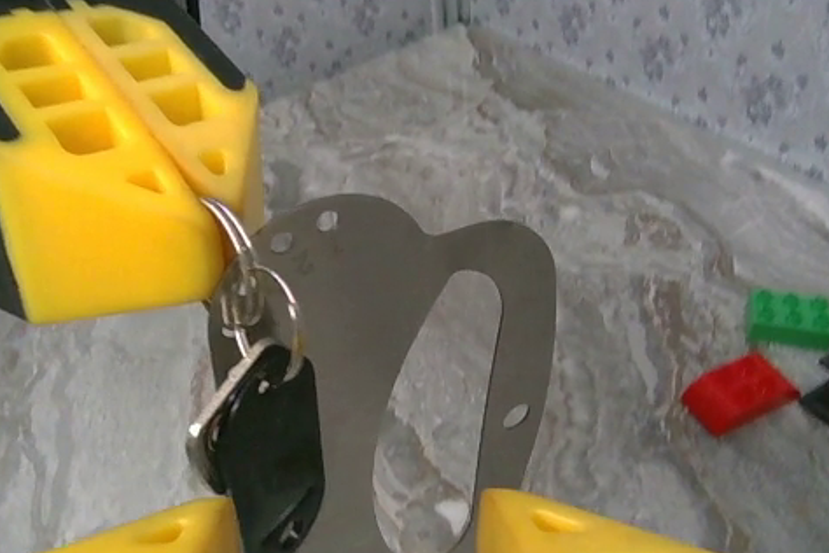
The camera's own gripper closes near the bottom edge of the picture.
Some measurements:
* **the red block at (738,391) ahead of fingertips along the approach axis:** 27.0 centimeters
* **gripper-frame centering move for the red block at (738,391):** right 23.5 centimeters; down 17.0 centimeters
